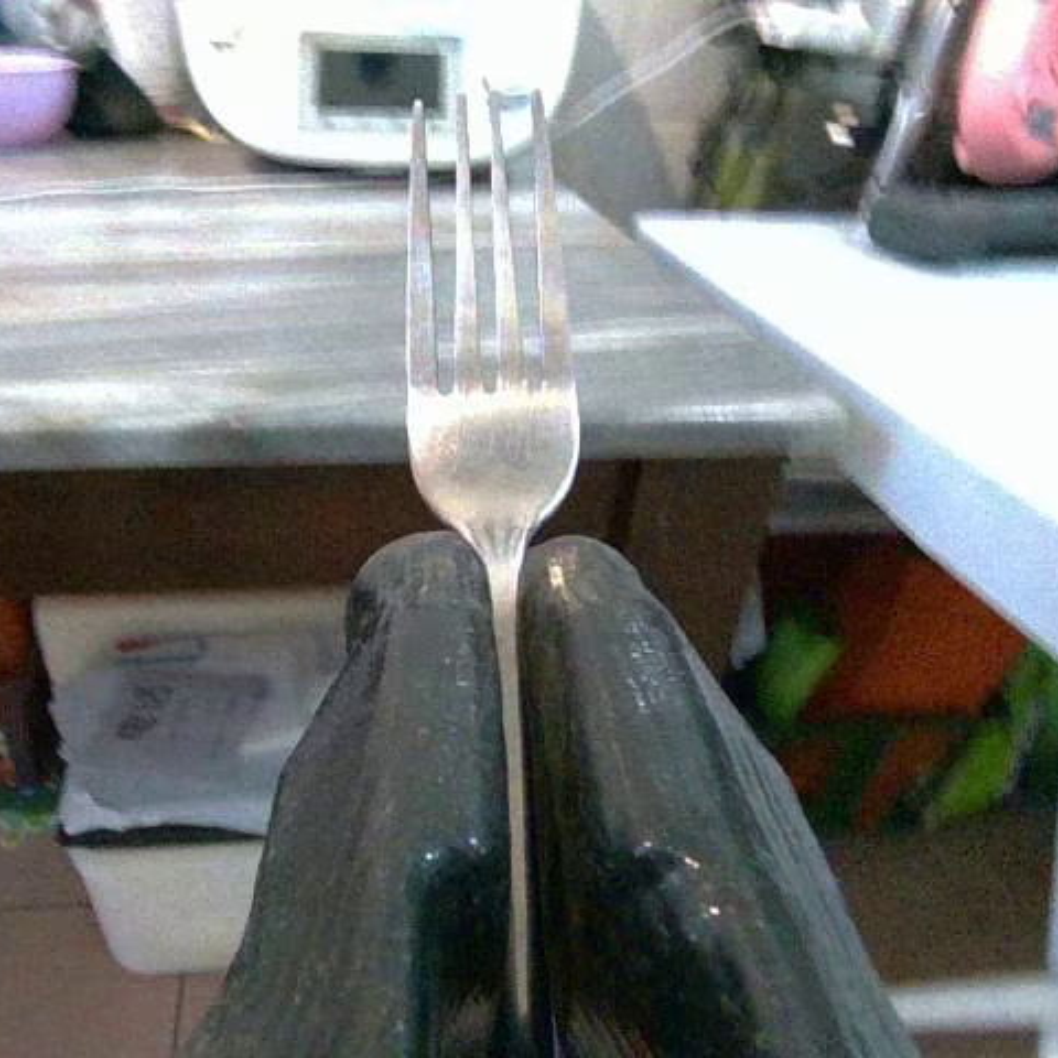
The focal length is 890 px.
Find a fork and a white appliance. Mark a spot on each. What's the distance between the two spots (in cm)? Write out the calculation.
Fork: pixel (494, 424), depth ≈ 11.6 cm
White appliance: pixel (311, 82), depth ≈ 62.3 cm
Offset in the image plane ≈ 30.2 cm
Depth offset = 62.3 - 11.6 = 50.7 cm
Total distance = sqrt(offset in the image plane^2 + depth offset^2) = sqrt(30.2^2 + 50.7^2) = 59.0 cm
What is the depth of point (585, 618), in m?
0.08
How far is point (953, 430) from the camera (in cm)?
33.5
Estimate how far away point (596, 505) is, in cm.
36.0
